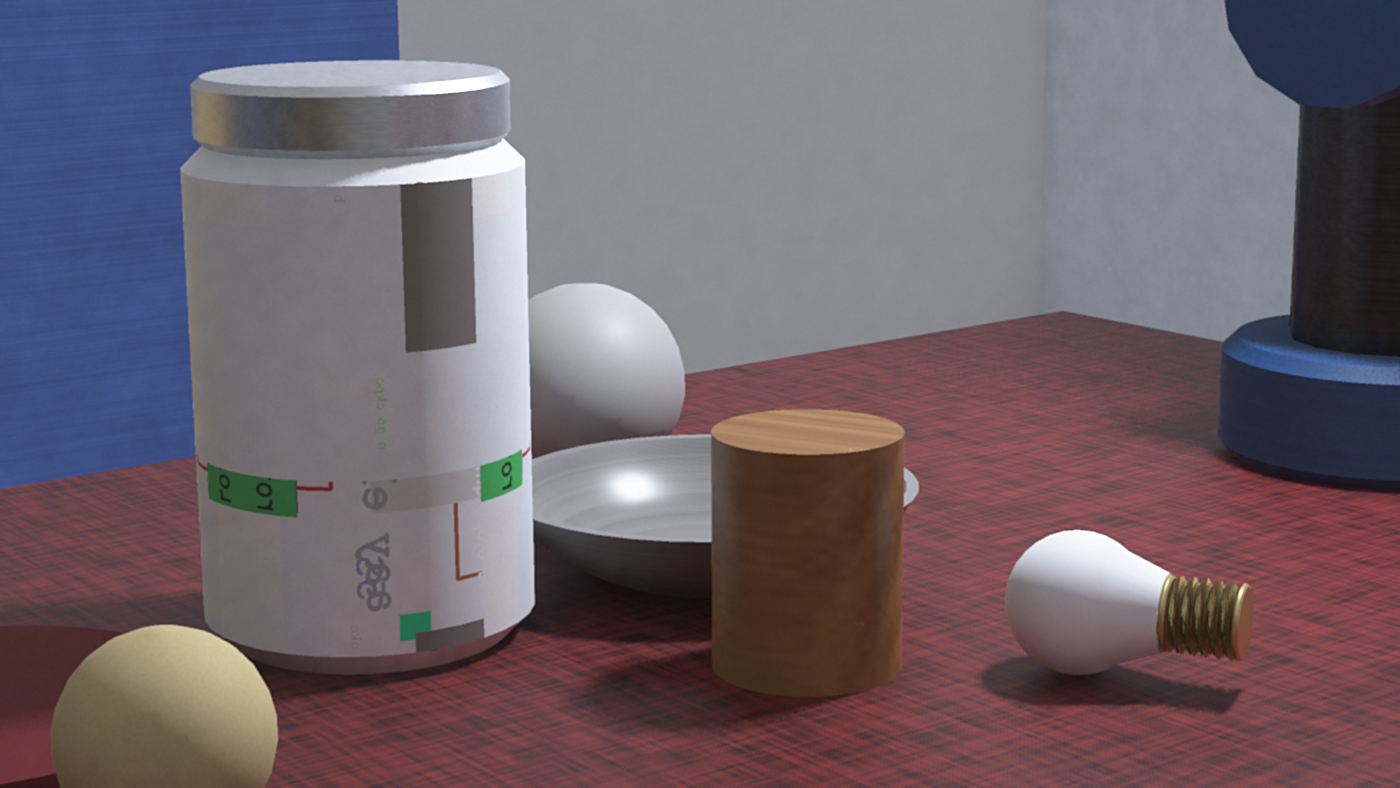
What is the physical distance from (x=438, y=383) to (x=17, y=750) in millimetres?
114

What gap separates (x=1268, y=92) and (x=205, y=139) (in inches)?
154.20

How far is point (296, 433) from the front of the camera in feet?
1.674

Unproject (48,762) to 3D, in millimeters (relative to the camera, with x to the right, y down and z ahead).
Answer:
(-126, 71, 466)

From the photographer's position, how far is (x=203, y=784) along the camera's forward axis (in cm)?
41.8

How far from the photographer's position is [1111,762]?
473 mm

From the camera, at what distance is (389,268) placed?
0.503 metres

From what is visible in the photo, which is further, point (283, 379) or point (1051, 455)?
point (1051, 455)

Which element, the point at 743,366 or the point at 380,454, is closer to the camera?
the point at 380,454

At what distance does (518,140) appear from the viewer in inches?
161.40

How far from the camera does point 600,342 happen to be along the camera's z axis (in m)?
0.657

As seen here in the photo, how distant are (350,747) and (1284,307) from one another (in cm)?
395.4

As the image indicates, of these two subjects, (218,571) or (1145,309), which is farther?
(1145,309)

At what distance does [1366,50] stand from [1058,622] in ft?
0.745

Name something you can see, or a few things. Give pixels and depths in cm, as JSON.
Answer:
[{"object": "jar", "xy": [359, 362], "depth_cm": 50.6}, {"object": "cylinder", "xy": [807, 551], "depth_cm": 50.4}]

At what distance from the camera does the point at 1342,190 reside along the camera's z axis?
678 mm

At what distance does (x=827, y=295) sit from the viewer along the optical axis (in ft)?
14.839

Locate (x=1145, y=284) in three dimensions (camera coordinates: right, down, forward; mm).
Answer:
(841, -207, 4561)
